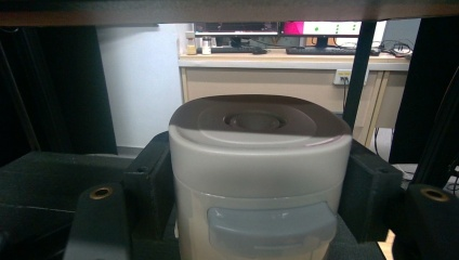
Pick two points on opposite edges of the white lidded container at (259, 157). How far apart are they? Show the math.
Actual size ≈ 5.2 cm
Edge pixels: (174, 177), (344, 177)
Size in the image = 344 - 174 = 170 px
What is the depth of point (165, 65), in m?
1.462
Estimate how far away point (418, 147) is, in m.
1.201
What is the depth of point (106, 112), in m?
1.443
